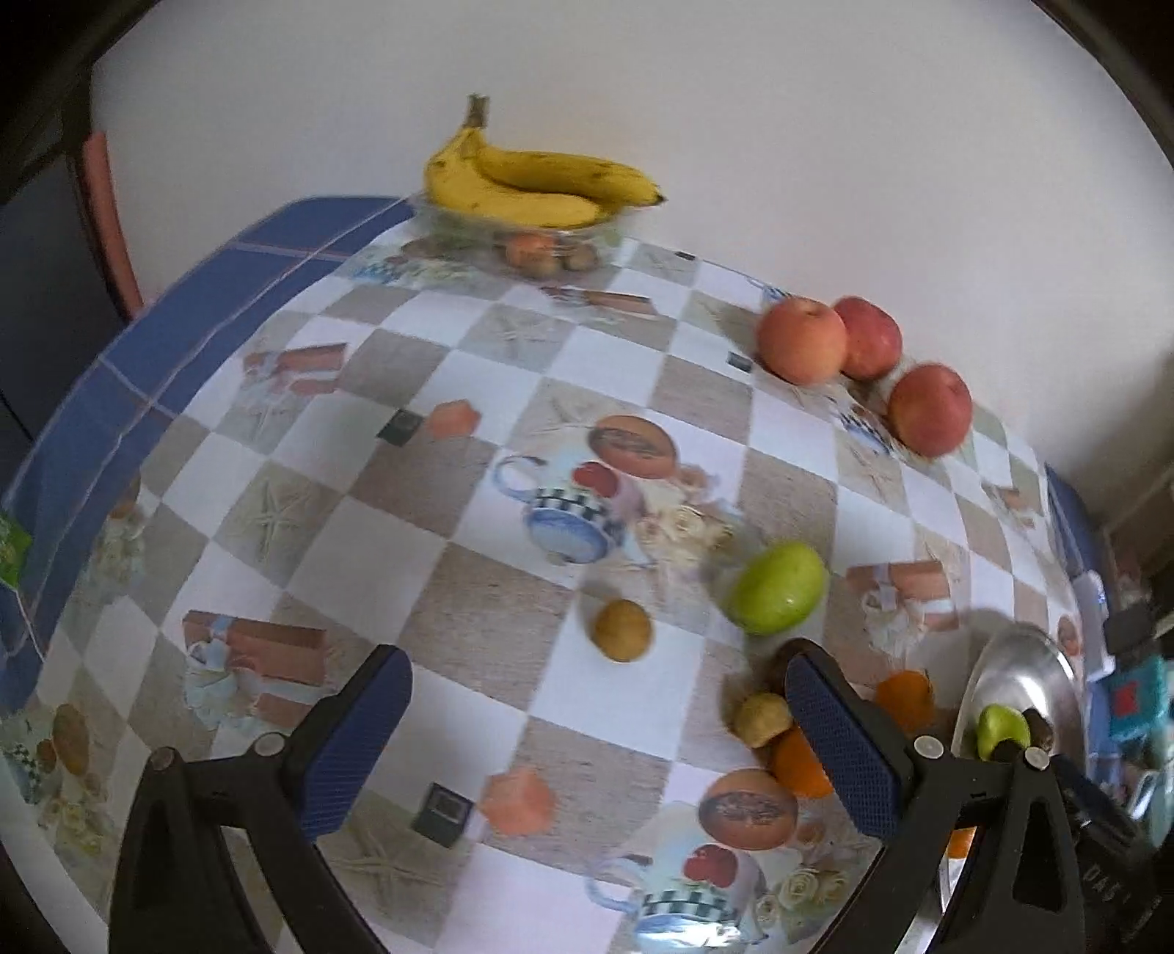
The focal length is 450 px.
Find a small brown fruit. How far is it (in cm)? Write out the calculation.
Position in the image: (622, 629)
Edges: (608, 600), (632, 661)
Span in the image = √((632 - 608)² + (661 - 600)²) = 66 px
True span ≈ 2.8 cm
Distance = focal length × true span / span in the image = 450 × 2.8 / 66 = 19.1 cm
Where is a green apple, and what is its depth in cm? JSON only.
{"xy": [777, 587], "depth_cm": 18.8}
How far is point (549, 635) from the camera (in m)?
0.196
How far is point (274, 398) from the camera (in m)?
0.237
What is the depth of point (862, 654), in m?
0.212
